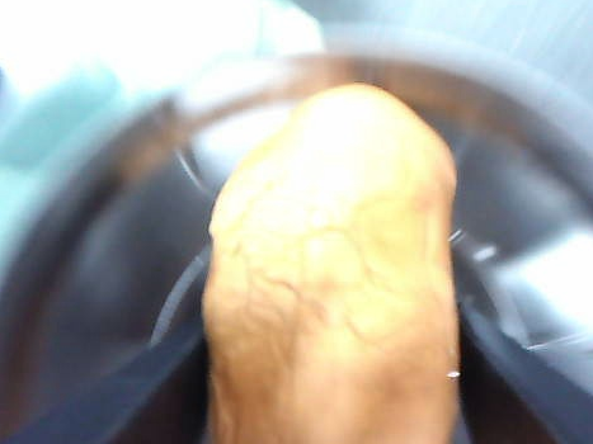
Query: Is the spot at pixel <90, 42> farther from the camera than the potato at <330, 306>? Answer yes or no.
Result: Yes.
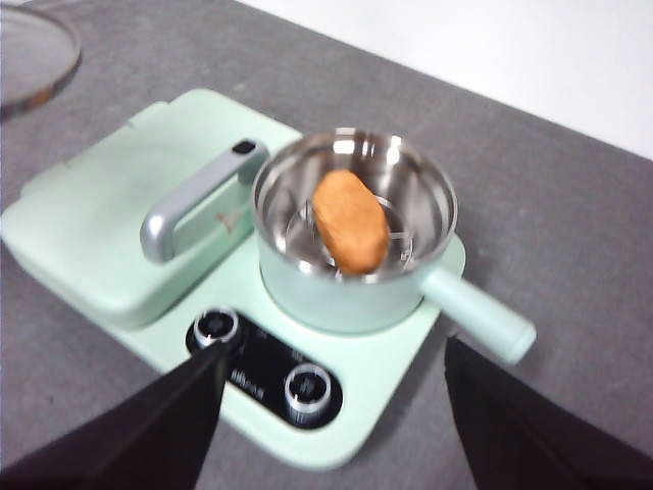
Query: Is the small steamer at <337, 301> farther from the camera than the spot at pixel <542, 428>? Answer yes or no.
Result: Yes.
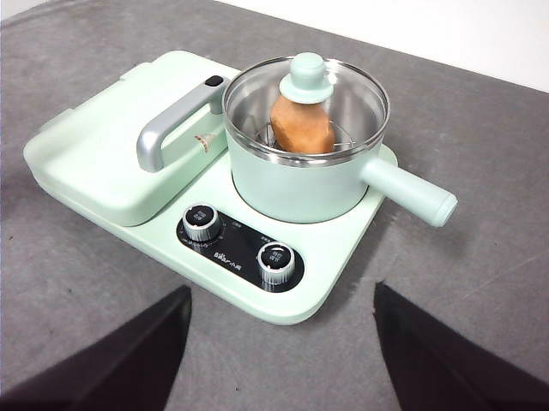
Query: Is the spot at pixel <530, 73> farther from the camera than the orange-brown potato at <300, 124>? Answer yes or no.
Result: Yes.
